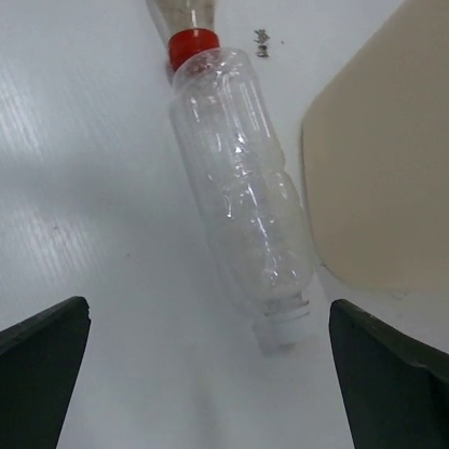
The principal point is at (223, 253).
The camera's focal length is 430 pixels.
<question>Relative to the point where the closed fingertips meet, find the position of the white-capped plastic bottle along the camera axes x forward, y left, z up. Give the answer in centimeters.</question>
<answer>19.3, -2.6, 6.1</answer>
